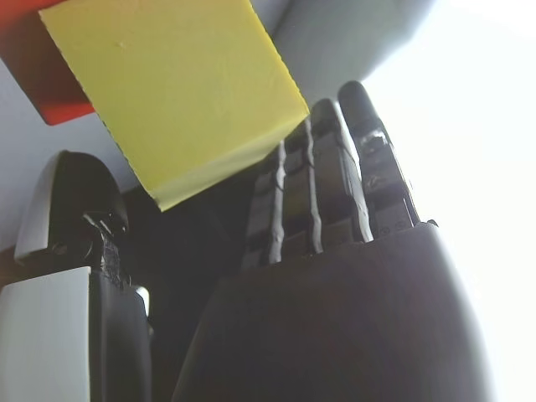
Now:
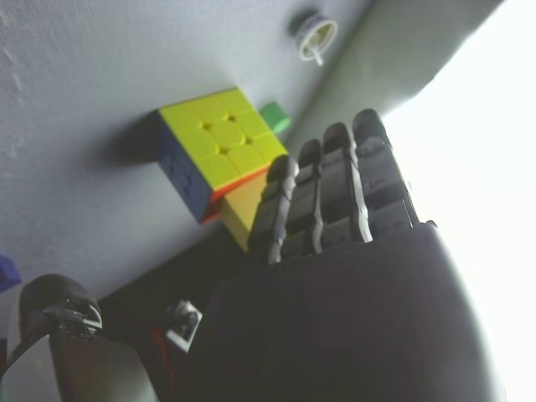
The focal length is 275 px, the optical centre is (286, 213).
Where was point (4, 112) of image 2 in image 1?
out of view
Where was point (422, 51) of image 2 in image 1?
out of view
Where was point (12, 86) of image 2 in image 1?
out of view
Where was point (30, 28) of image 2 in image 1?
out of view
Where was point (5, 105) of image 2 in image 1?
out of view
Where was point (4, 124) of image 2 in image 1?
out of view
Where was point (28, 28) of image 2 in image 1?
out of view
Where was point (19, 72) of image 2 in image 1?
out of view
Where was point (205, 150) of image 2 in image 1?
out of view
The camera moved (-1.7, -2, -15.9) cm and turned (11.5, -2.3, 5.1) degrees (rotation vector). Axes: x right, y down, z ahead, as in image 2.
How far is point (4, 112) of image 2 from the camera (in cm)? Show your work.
In image 1: out of view, so can't triangulate
Depth ~ 15.4 cm
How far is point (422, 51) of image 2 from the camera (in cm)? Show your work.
In image 1: out of view, so can't triangulate
Depth ~ 29.2 cm
